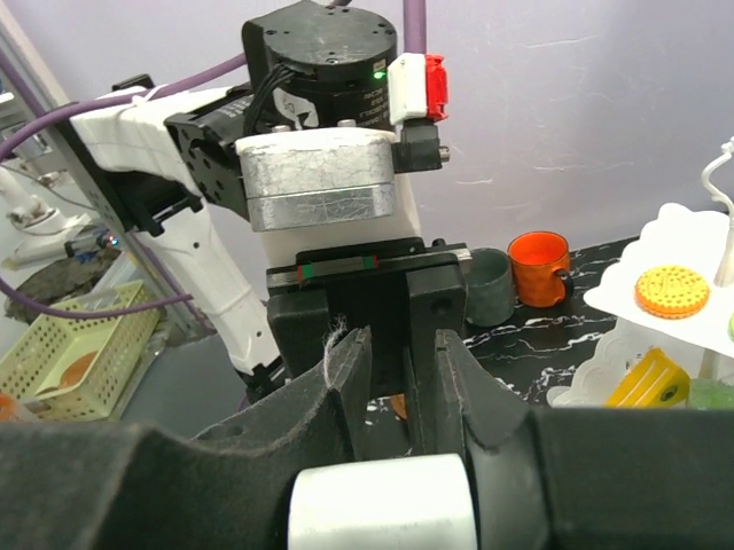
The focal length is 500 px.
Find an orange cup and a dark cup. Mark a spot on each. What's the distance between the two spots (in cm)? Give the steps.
Orange cup: pixel (538, 251), depth ≈ 75.8 cm
Dark cup: pixel (491, 292), depth ≈ 70.4 cm
Difference in the image plane ≈ 10.0 cm
Depth difference = 75.8 - 70.4 = 5.4 cm
Total distance = √(difference in the image plane² + depth difference²) = √(10.0² + 5.4²) = 11.4 cm
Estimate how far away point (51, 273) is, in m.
1.340
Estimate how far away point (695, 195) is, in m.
0.863
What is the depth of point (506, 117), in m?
0.761
